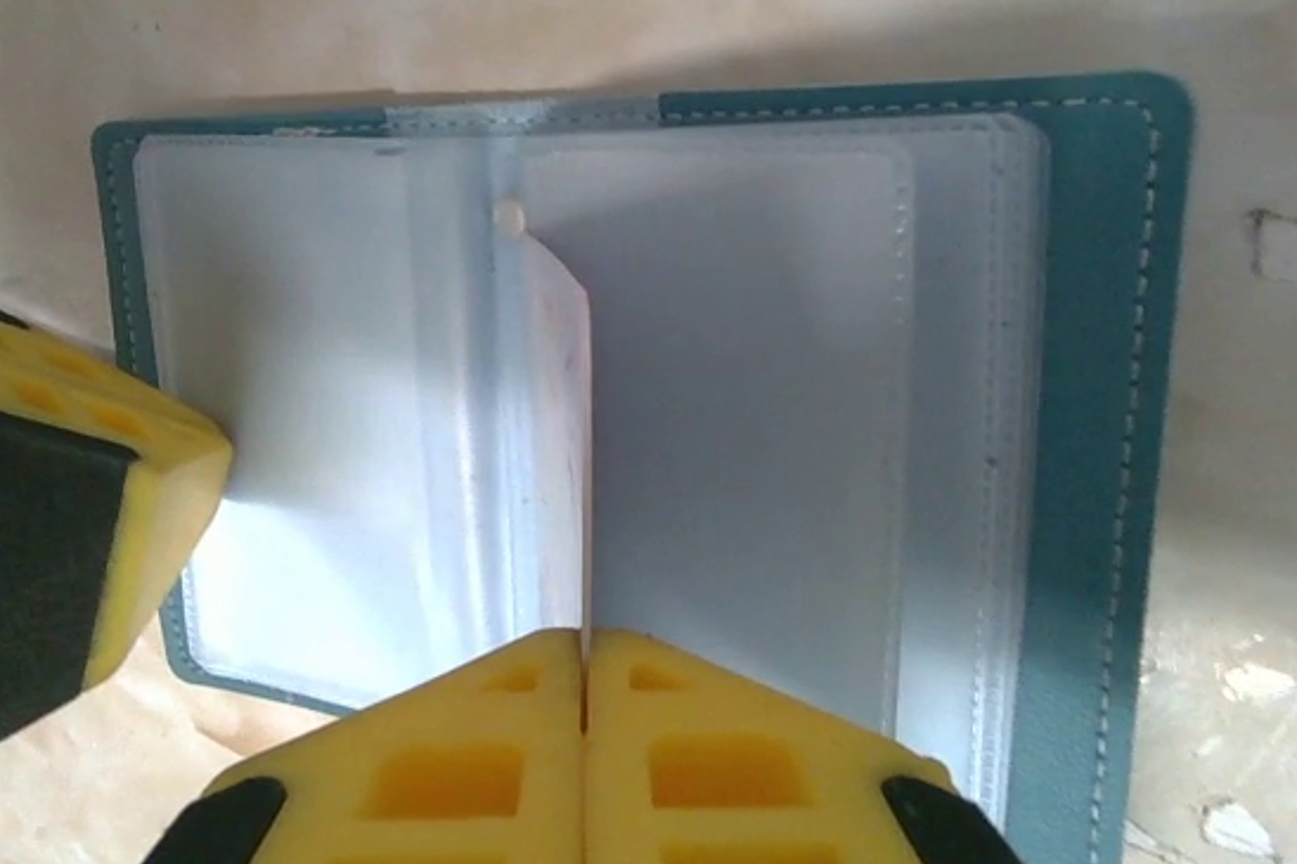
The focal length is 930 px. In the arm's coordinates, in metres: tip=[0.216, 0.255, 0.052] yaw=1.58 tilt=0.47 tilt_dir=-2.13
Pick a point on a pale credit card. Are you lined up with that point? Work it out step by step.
Pale credit card: pixel (564, 422)
Going straight down, the gripper lands at: (707, 515)
Offset right in the image ≈ -0.021 m
Offset up in the image ≈ 0.012 m
Image right, in the arm's axes = (cos(yaw), sin(yaw)) = (cos(1.58), sin(1.58)) = (-0.009, 1.000)
Image up, in the arm's axes = (-sin(yaw), cos(yaw)) = (-1.000, -0.009)
Move = offset right × image right + offset up × image up = -0.021 × (-0.009, 1.000) + 0.012 × (-1.000, -0.009) = (-0.012, -0.021) m
Target = tip + move = (0.216, 0.255) + (-0.012, -0.021) = (0.204, 0.234) m
Length of the move = √((-0.012)² + (-0.021)²) = 0.024 m
Lined up (within 0.02 m)? 0.024 ≥ 0.02, so no
